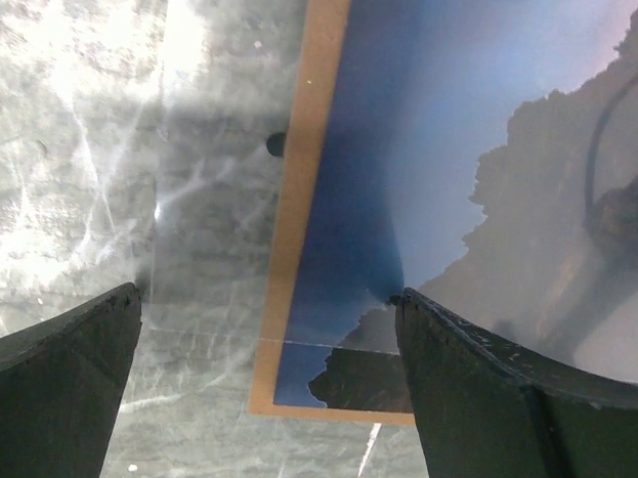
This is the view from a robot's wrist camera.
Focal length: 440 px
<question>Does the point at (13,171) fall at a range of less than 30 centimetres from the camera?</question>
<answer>yep</answer>
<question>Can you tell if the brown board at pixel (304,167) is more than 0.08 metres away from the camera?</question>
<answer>yep</answer>
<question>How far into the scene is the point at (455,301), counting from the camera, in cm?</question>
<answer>15.9 centimetres</answer>
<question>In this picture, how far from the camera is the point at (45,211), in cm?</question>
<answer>13.1 centimetres</answer>
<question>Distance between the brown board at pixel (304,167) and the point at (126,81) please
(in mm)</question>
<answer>55 millimetres</answer>
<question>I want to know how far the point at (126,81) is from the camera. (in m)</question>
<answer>0.117 metres</answer>
